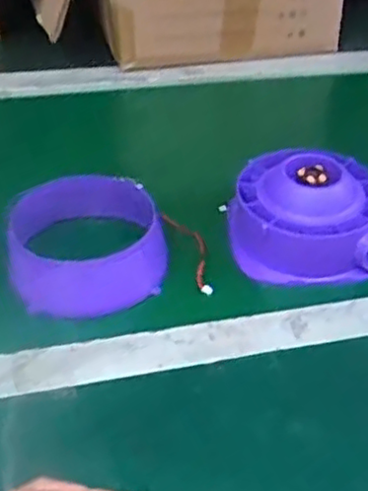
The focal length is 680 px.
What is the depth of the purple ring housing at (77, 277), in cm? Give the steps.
Opposite edges: (6, 245), (167, 245)
Actual size ~ 13.1 cm
Apparent size = 167 - 6 = 161 px
Depth = focal length * actual size / apparent size = 680 * 13.1 / 161 = 55.3 cm
